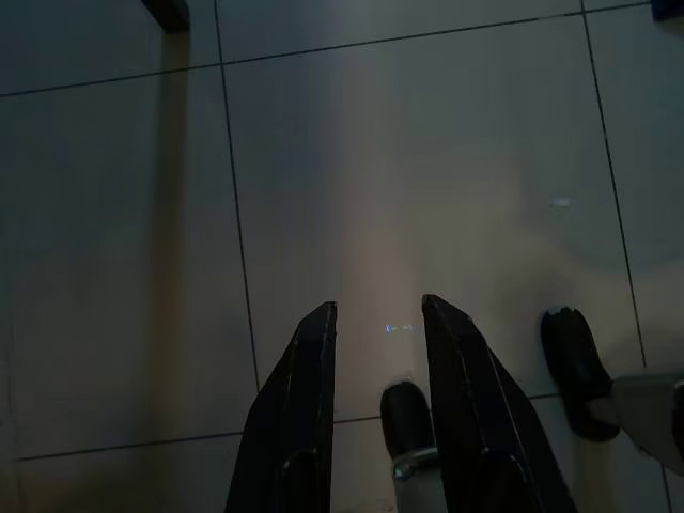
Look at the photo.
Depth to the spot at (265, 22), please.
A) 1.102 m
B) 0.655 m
B
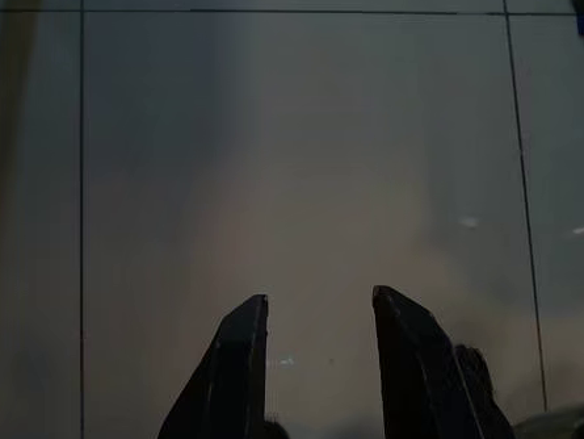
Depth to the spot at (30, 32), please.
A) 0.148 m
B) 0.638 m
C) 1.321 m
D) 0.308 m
B
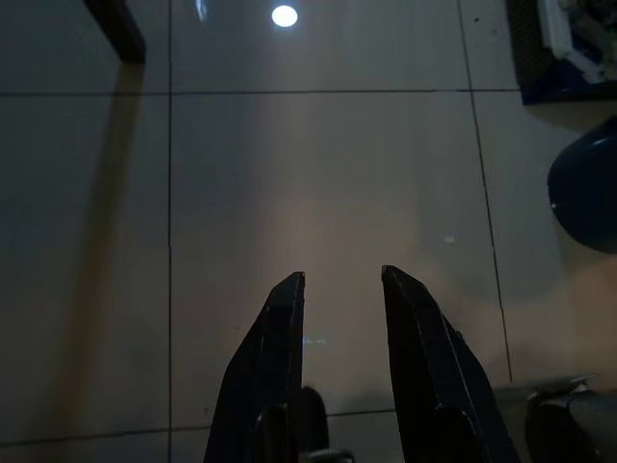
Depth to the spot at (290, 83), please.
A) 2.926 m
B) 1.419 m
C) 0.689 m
C
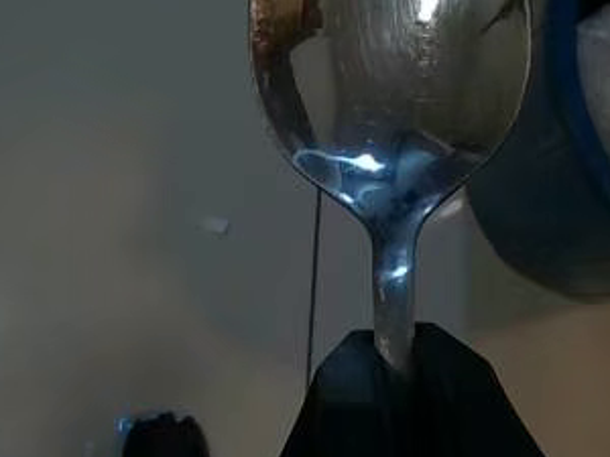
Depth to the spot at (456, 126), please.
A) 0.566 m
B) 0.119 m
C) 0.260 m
B
